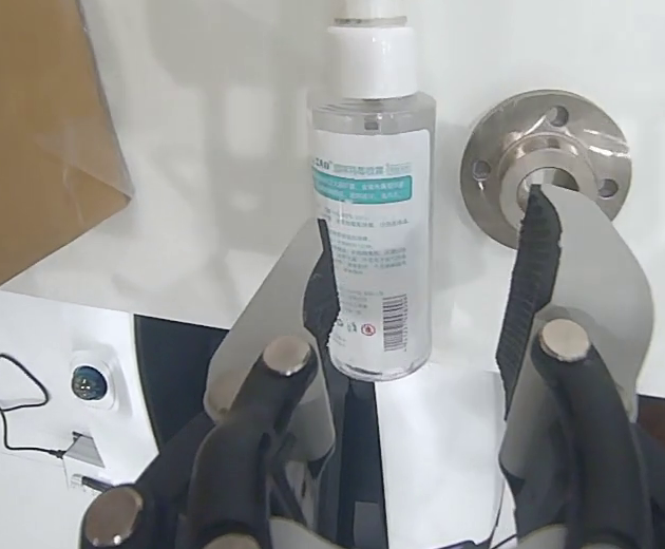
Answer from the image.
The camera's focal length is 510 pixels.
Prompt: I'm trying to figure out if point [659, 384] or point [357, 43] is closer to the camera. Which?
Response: point [357, 43]

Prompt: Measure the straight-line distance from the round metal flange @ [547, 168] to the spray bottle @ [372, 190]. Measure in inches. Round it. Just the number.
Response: 2

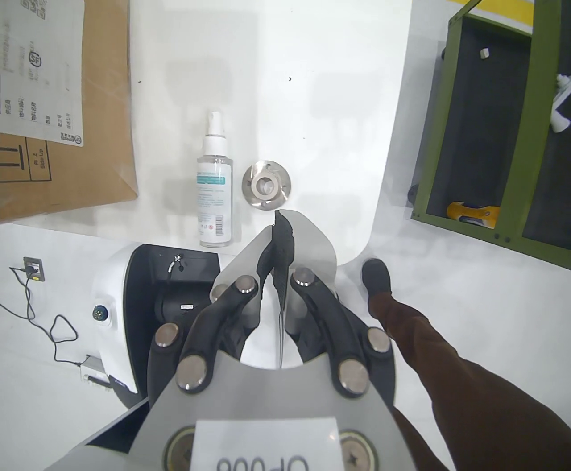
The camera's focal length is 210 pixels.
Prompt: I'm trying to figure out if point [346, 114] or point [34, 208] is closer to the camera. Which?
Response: point [34, 208]

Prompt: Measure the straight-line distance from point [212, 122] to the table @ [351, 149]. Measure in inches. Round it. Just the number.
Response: 6

